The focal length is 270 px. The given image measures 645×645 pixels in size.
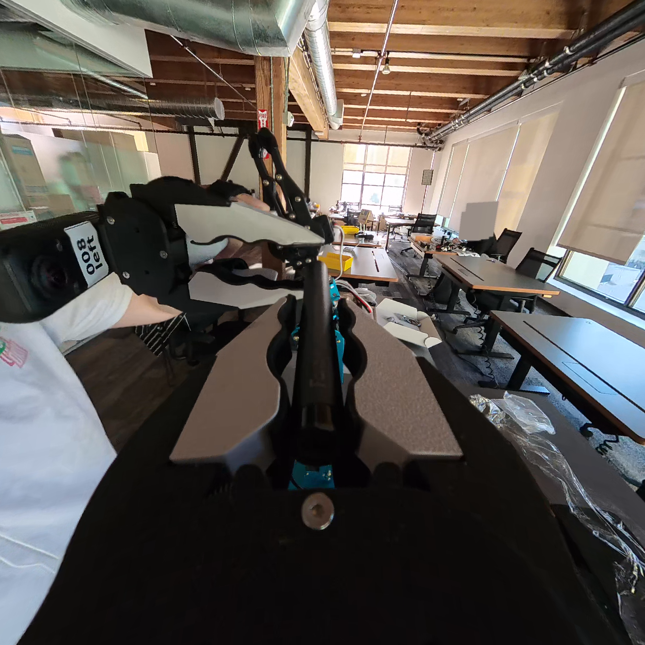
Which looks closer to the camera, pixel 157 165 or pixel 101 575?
pixel 101 575

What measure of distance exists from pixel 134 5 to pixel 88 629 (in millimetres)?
3407

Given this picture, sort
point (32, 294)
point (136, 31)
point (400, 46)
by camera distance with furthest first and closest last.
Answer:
point (400, 46) → point (136, 31) → point (32, 294)

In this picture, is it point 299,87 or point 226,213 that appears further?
point 299,87

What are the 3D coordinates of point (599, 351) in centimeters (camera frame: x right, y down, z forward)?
(167.4, 17.6, 163.5)

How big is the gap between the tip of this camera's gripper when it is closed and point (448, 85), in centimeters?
687.5

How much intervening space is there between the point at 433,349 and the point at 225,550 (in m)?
3.05

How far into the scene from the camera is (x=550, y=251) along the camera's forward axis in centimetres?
422.7

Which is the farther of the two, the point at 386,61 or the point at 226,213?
the point at 386,61

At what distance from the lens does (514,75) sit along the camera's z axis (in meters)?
4.13

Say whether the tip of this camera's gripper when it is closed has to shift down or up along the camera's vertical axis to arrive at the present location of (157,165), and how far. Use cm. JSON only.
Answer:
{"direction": "up", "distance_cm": 189.9}

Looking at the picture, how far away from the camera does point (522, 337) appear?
1.73 metres

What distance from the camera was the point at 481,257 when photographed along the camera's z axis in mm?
3436

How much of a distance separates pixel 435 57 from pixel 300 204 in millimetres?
5381

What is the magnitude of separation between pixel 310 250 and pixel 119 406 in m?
2.31

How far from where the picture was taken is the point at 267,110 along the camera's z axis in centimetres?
293.5

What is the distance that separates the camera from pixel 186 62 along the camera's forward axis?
15.668ft

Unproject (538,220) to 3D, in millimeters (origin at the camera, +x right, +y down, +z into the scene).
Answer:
(3562, -1680, 4459)

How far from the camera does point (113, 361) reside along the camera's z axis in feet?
7.62

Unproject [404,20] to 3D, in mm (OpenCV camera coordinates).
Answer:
(940, -3446, 3086)

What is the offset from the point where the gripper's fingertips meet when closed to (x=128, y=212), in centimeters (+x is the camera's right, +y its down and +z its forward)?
(-13.2, -6.2, 3.3)

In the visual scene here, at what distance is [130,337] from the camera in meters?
2.63

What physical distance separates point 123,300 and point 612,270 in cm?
514.9

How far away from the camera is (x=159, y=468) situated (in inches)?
2.40

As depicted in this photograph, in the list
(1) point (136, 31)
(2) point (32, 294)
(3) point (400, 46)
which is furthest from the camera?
(3) point (400, 46)

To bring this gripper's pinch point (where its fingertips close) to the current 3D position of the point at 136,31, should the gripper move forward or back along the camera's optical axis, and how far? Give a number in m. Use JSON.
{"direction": "forward", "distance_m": 2.607}

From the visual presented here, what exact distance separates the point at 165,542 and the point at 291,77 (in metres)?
5.14
